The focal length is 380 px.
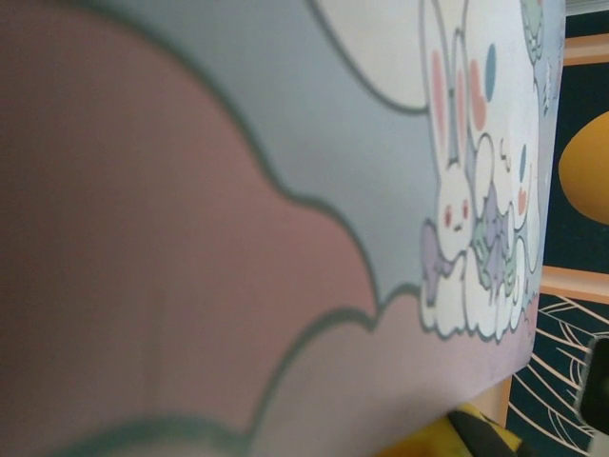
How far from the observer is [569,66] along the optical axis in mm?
570

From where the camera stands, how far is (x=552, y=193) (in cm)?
56.9

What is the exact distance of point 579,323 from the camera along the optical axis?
21.30 inches

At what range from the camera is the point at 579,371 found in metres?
0.537

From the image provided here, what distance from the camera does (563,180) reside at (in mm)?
563

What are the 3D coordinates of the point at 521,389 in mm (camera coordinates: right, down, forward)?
(334, 243, 568)

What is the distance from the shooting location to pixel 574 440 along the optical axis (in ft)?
1.753

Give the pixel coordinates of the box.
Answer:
[285, 190]

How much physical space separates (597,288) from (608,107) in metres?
0.265

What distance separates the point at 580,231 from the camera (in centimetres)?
54.9

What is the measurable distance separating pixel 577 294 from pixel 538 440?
22.4cm

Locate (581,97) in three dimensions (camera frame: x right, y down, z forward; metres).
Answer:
(0.420, -0.200, 0.560)

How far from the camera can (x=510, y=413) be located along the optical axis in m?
0.573
